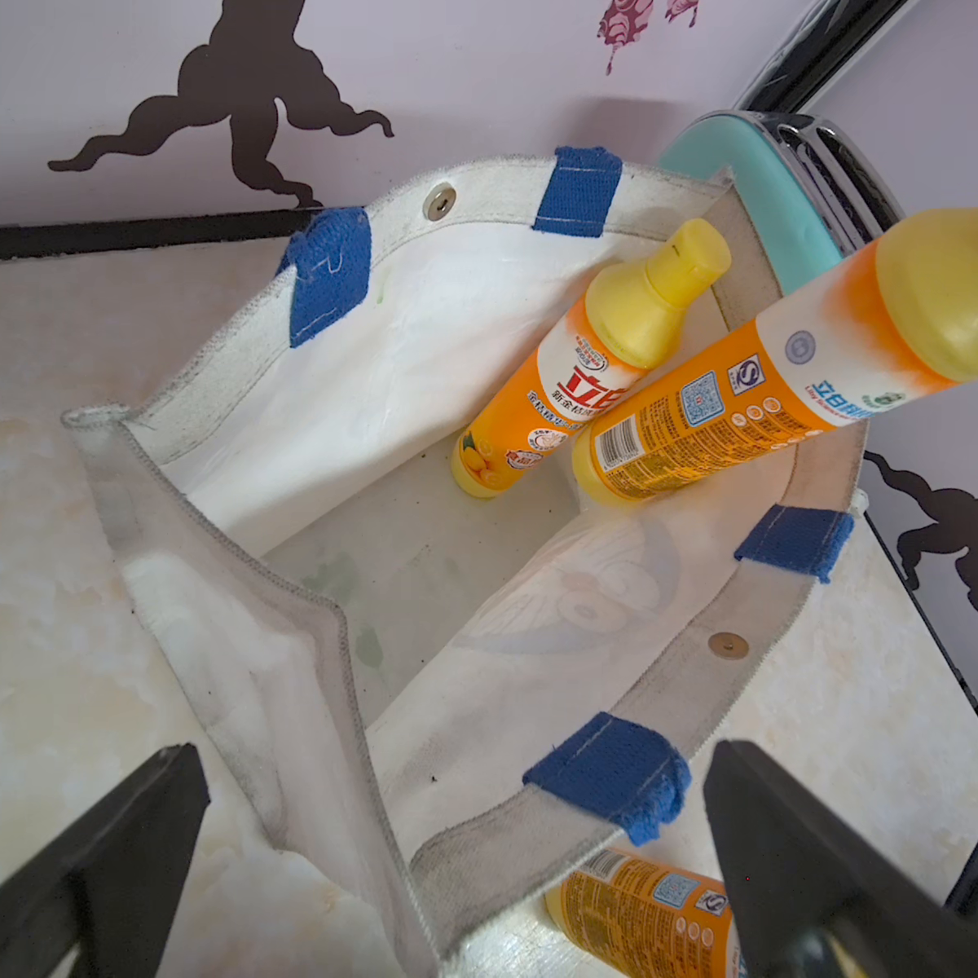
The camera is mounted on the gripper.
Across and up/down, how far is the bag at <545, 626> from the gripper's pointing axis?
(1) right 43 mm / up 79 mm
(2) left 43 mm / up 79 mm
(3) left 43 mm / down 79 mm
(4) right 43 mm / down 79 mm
(4)
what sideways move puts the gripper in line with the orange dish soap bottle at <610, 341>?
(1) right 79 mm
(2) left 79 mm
(1)
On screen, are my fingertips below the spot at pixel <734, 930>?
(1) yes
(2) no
(2)
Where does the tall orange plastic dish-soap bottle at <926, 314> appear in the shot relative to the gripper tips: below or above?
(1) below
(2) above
(2)
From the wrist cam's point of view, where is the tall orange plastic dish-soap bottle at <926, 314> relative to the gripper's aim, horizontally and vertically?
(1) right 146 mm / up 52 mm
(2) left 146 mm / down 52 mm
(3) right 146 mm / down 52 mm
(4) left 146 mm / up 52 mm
(1)
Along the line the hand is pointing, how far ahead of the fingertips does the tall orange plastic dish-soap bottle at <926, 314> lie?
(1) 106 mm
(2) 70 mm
(1)
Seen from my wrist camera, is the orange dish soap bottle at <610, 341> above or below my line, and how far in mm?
Up 19 mm.
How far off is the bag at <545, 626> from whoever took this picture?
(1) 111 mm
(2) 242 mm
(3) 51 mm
(2)
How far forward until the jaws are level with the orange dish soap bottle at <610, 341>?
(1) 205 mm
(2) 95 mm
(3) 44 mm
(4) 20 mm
(1)
